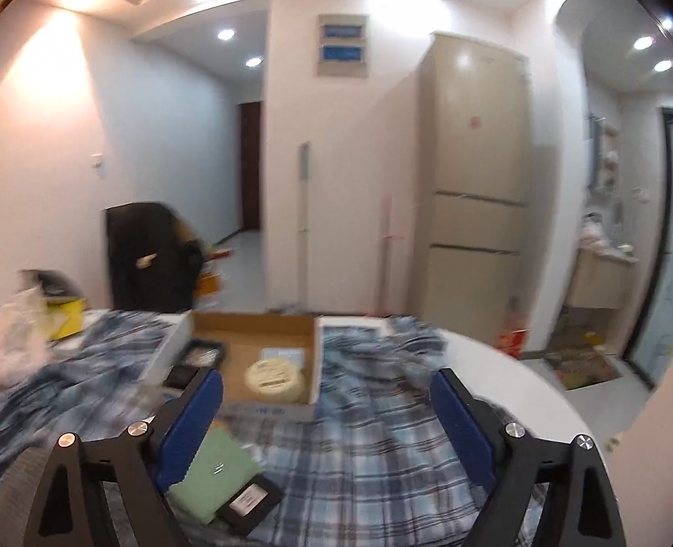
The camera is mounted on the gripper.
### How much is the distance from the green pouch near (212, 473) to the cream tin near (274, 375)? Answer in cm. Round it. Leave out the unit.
14

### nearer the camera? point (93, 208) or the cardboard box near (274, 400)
cardboard box near (274, 400)

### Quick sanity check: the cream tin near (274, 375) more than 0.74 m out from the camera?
No.

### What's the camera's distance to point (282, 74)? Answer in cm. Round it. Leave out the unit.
143

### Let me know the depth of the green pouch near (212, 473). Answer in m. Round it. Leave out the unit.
0.21

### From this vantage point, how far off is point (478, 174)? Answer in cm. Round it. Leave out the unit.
113

